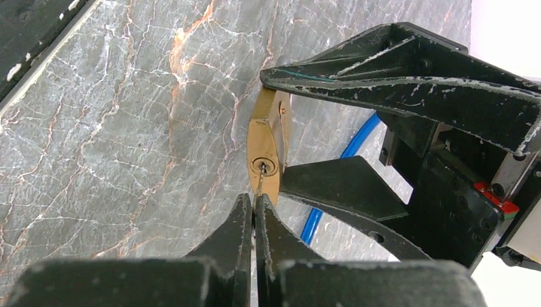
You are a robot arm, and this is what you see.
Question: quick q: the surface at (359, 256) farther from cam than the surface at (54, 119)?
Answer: Yep

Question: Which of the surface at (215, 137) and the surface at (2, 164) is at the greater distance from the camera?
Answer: The surface at (215, 137)

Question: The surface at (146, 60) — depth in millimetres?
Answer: Approximately 184 mm

